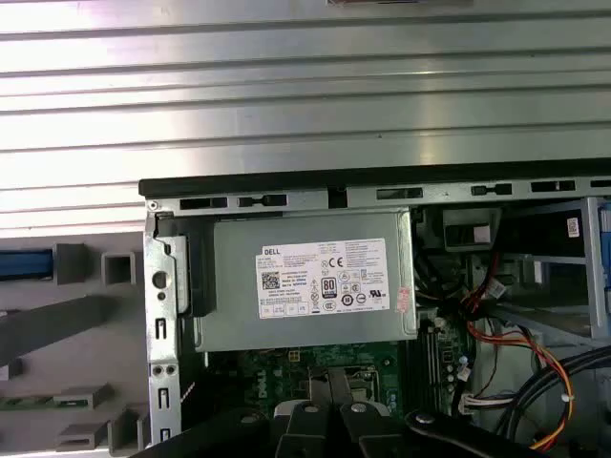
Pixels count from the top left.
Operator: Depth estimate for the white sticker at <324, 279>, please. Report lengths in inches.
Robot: 8.8 in
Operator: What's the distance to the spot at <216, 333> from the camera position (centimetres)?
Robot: 22.0 cm
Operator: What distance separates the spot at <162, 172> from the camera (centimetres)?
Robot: 38.0 cm
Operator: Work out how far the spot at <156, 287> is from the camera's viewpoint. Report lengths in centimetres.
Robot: 20.6 cm
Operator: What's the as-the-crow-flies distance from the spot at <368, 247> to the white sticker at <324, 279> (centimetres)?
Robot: 3.2 cm
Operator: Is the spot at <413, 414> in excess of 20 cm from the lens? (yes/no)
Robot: no
